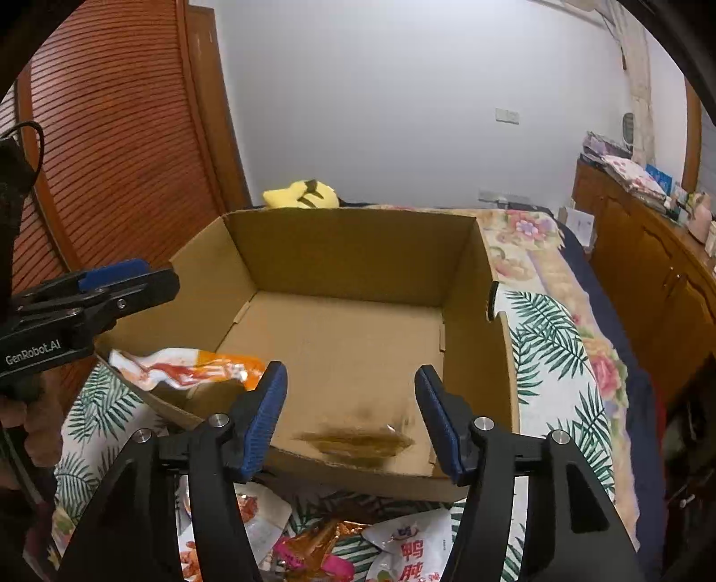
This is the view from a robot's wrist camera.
The leaf-print bedspread near [551, 331] and the spot at [269, 475]: which of them is farther from the lens?
a: the leaf-print bedspread near [551, 331] b: the spot at [269, 475]
=> a
What is the distance between the camera and the open cardboard box near [349, 255]?
a: 312 mm b: 148 mm
=> a
Measure how much further back the spot at [534, 329] is relative to the spot at [547, 446].
a: 1357 mm b: 221 mm c: 405 mm d: 741 mm
=> b
